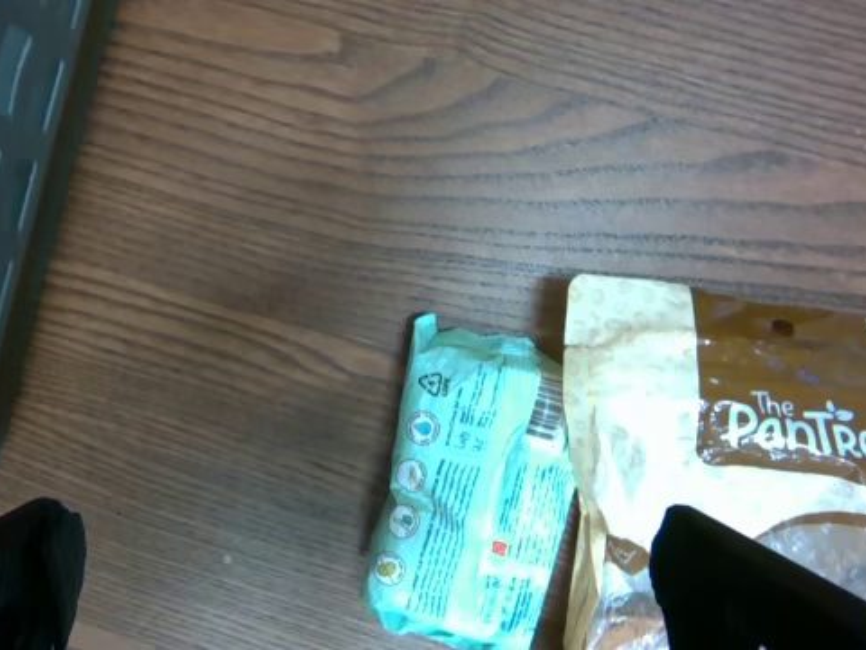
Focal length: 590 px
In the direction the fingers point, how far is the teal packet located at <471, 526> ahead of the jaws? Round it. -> about 10 cm
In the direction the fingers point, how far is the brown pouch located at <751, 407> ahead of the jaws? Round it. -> about 9 cm
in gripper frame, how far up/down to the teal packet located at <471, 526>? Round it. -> 10 cm down
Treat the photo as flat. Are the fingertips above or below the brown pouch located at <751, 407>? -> below
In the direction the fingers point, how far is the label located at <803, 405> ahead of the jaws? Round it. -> about 9 cm
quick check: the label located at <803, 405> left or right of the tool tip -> right
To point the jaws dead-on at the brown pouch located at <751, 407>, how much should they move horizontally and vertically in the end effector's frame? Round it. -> 13 cm to the right, 4 cm down
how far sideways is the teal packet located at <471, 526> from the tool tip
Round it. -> 4 cm to the right
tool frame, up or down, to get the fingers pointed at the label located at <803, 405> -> down
